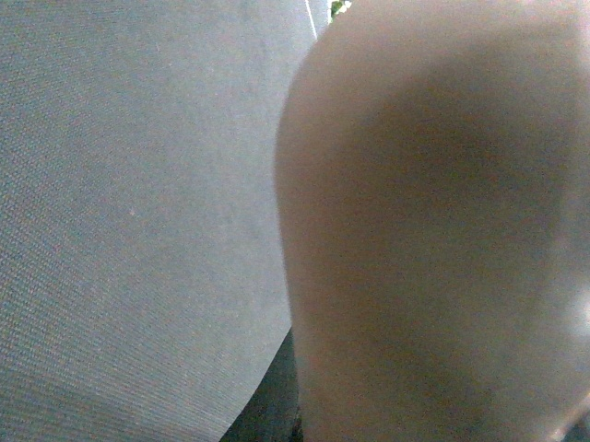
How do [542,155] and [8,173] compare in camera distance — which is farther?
[8,173]

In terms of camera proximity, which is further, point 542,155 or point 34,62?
point 34,62

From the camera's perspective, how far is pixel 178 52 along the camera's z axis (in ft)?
0.99

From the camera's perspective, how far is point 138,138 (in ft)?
0.78

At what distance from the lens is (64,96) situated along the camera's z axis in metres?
0.20

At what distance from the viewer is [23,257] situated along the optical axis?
16.2cm

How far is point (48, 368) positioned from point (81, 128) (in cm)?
12.4

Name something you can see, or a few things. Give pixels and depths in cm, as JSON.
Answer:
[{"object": "tray", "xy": [433, 231], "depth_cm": 4.7}]

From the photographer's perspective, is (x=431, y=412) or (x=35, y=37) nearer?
(x=431, y=412)

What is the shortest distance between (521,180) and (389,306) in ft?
0.08

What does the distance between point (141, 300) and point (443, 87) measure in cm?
20.7

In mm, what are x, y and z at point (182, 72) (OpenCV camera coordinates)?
(-99, -129, 304)

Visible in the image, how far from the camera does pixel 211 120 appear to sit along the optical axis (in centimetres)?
32.7

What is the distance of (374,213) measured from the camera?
5.0 cm

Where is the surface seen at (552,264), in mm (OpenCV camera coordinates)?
(32, 5, 48)

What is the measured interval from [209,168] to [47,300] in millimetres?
165

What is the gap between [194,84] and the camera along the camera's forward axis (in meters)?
0.32

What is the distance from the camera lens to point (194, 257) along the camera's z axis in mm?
258
